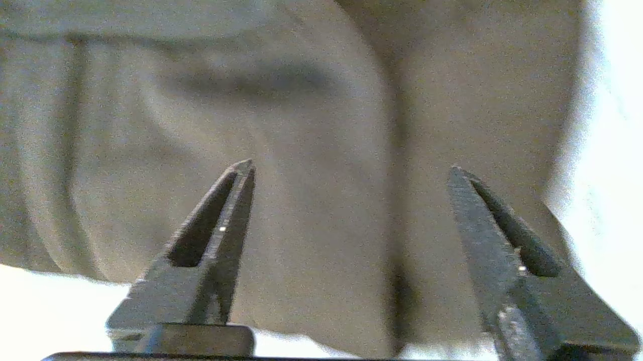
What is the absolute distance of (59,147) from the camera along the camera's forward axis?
0.30 m

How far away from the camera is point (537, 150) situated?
0.20 m

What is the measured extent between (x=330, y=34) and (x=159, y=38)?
0.16m

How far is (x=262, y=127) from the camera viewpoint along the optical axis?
24.3cm

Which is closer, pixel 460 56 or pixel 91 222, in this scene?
pixel 460 56

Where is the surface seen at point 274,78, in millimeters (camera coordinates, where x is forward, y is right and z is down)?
(243, -36, -77)

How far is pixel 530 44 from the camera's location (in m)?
0.19

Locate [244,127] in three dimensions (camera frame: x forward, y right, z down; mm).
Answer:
(247, -60, -42)

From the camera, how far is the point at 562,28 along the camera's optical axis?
0.632 ft

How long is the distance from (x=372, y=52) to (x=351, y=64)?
17mm

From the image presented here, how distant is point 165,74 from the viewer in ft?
0.91

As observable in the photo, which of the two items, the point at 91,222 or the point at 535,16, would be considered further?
the point at 91,222

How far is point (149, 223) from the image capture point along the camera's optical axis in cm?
26.5

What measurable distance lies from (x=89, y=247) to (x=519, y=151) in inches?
13.75

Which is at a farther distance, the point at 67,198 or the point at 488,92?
the point at 67,198

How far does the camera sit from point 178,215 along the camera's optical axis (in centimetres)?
25.7

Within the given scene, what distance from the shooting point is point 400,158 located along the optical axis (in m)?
0.22

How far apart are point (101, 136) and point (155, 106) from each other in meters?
0.06

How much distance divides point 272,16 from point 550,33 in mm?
187

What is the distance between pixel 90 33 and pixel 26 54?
0.08 metres

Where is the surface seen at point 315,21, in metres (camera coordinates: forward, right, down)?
(0.232, -0.005, -0.116)
